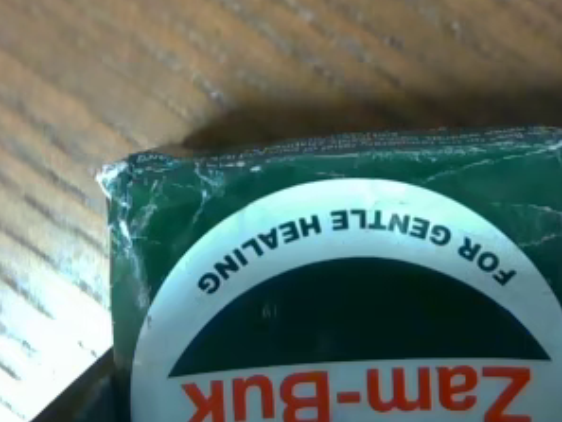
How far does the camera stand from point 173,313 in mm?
72

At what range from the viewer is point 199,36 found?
0.10 meters

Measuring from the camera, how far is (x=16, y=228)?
0.11 m

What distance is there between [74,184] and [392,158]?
5.8cm

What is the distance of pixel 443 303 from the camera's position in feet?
0.23

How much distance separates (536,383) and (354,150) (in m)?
0.03

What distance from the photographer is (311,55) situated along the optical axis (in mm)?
98

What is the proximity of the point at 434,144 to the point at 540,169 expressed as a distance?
12mm

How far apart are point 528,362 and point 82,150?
2.94 inches

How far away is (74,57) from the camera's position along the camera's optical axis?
102mm

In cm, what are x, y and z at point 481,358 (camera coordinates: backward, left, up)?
(-6.9, -2.3, -1.7)

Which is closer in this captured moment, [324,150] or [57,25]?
[324,150]

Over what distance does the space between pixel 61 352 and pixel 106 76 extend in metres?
0.05

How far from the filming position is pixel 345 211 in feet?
0.23

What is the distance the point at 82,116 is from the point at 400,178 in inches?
2.30

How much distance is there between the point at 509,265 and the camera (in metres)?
0.07

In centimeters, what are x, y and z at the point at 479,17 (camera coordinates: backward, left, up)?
(-9.4, -3.2, 3.1)

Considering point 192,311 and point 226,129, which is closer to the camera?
point 192,311

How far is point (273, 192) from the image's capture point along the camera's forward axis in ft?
0.23

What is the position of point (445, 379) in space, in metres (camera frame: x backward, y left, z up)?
(-0.069, -0.019, -0.019)

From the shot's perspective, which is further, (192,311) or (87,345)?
(87,345)
